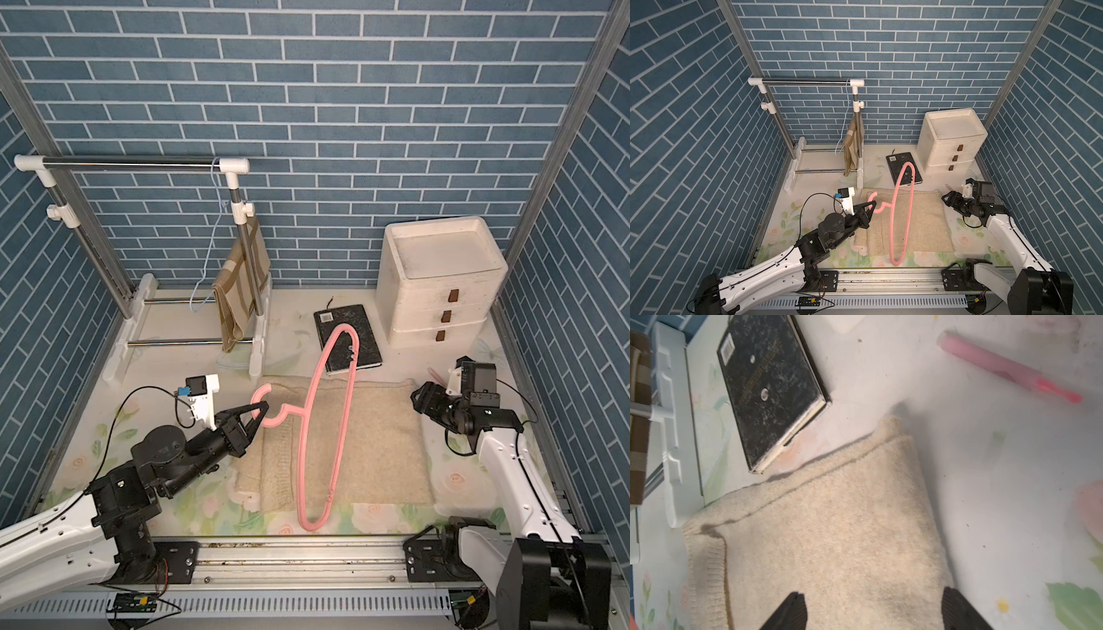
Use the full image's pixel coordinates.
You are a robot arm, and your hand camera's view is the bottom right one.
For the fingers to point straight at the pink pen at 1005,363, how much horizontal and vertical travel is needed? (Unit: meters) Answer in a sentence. The in-plane displacement between the gripper axis and the pink pen at 1005,363 amounts to 0.10m right and 0.08m up.
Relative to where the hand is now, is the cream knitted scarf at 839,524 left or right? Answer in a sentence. Relative to the gripper, the cream knitted scarf at 839,524 is on the left.
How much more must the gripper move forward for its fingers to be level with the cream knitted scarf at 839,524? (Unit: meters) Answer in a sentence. Measured along the approach axis, the fingertips are short of the cream knitted scarf at 839,524 by 0.11m.
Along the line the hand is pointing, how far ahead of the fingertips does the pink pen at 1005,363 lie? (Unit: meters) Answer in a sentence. Along where the gripper points, the separation between its tips and the pink pen at 1005,363 is 0.12m.
